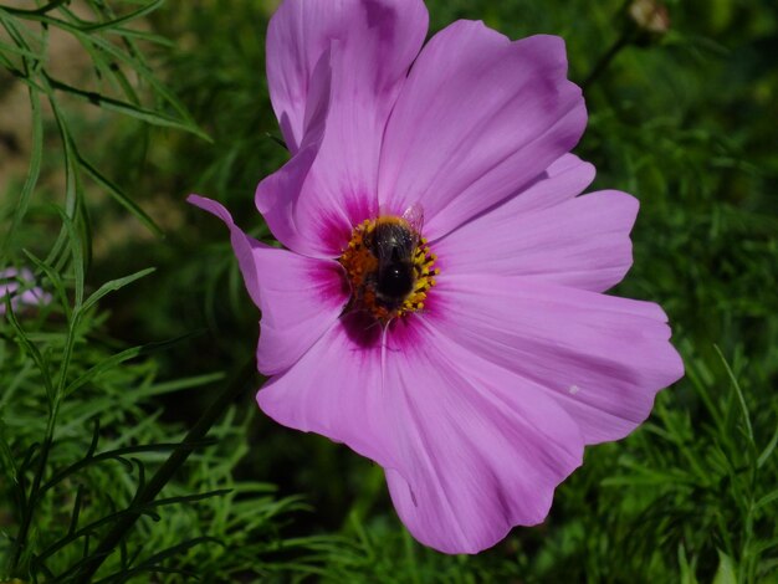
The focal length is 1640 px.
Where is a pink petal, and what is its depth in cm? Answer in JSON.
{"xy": [564, 346], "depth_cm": 22.6}
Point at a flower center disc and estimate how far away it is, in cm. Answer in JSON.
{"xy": [388, 267], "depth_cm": 22.5}
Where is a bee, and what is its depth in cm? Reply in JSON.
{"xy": [395, 256], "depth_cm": 22.7}
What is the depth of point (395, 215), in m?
0.237
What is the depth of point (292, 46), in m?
0.212
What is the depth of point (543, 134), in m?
0.230
